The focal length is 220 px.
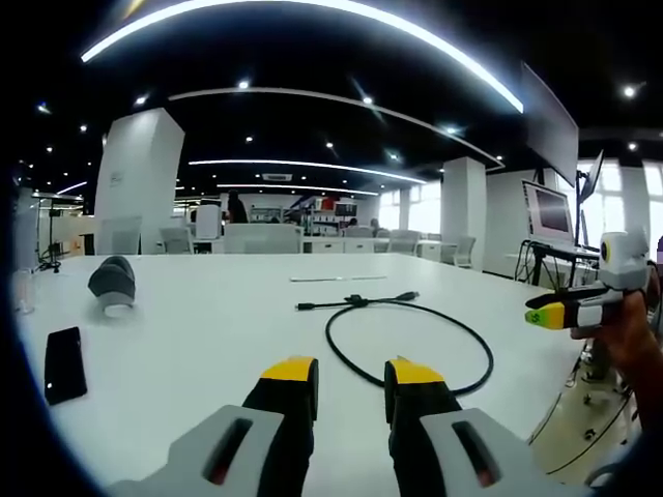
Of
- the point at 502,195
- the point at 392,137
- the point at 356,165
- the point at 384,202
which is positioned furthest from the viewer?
the point at 384,202

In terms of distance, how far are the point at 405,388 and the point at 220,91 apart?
317.0 cm

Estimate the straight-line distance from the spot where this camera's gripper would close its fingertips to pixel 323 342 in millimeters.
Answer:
161

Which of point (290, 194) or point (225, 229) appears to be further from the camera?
point (290, 194)

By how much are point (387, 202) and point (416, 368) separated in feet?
21.367

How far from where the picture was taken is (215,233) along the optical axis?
7.223 ft

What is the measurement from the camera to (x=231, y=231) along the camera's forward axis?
3.705 ft

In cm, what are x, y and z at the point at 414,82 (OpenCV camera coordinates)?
(88.5, -225.5, 208.8)

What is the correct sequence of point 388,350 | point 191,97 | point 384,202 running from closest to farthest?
1. point 388,350
2. point 191,97
3. point 384,202

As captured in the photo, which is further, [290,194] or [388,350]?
[290,194]

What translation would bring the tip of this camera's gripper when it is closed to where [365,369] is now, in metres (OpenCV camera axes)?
(0.022, 0.071, 0.088)

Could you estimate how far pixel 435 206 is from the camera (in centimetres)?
587.4

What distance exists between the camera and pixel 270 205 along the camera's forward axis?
5.687 m

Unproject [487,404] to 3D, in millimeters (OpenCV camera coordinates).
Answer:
(128, 135, 134)

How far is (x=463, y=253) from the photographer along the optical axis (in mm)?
3406

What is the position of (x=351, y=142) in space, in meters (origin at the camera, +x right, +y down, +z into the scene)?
(0.106, -2.461, 4.321)

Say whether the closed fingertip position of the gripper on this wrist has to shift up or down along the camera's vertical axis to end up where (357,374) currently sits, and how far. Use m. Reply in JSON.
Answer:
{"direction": "down", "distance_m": 0.072}

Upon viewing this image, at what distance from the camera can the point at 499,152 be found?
11.273 ft

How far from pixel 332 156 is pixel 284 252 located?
458.7cm

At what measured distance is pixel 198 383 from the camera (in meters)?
0.147

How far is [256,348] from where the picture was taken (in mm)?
236

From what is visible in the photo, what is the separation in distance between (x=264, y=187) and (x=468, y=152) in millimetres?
5257

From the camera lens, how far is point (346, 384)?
18.5cm

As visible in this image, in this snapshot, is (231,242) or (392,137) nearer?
(231,242)

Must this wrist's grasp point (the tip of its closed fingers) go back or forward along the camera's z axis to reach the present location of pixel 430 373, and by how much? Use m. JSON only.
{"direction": "back", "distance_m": 0.039}

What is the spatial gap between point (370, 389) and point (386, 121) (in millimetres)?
4143

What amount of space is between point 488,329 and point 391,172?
19.770 ft
